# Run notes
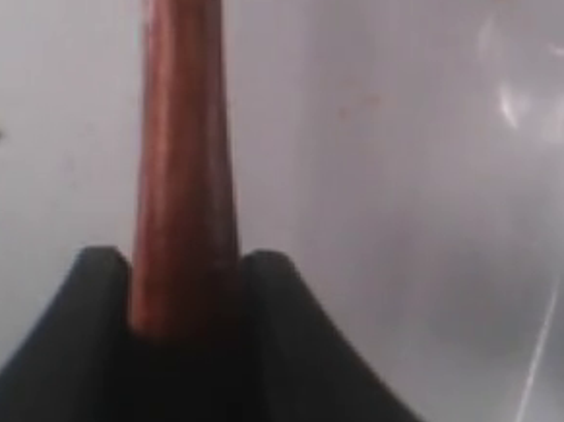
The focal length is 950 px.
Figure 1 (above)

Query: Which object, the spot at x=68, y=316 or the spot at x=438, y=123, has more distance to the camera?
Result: the spot at x=438, y=123
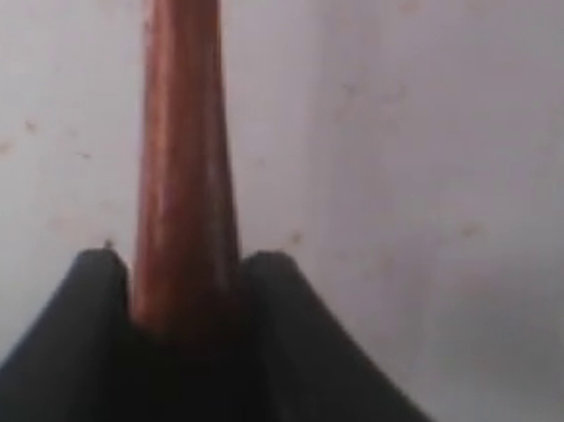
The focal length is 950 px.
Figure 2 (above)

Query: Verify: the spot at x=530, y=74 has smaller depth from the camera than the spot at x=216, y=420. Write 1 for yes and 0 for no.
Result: 0
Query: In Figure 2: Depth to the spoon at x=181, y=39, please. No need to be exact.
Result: 0.10 meters
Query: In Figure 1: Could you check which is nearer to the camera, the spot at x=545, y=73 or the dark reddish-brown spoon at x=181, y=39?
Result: the dark reddish-brown spoon at x=181, y=39
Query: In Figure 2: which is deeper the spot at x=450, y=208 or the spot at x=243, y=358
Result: the spot at x=450, y=208
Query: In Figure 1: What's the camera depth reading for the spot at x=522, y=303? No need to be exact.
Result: 0.16 meters
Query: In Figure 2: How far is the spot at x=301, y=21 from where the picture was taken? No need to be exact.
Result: 0.15 meters
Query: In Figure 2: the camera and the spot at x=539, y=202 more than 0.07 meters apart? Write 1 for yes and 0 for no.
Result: 1
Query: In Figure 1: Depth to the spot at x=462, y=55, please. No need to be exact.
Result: 0.15 meters
